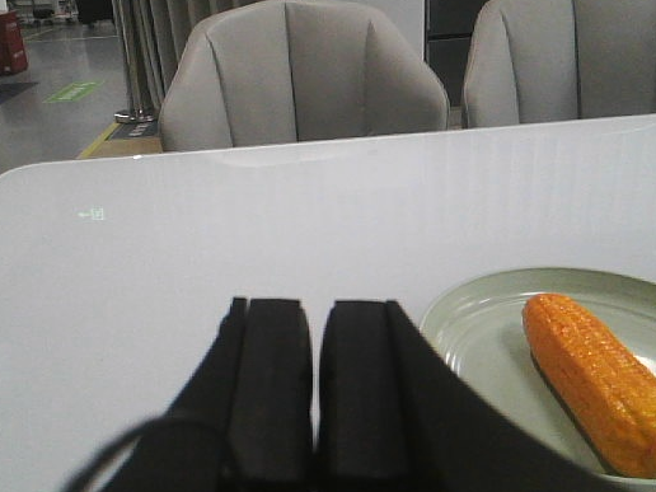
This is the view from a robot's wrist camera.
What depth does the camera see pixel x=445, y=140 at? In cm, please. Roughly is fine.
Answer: 85 cm.
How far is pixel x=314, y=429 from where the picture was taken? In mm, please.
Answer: 85 mm.
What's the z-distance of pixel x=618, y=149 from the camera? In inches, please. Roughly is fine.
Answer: 30 in.
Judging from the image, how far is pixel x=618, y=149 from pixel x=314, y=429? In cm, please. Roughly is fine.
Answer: 78 cm.
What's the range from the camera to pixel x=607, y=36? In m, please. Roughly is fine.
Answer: 1.15 m.
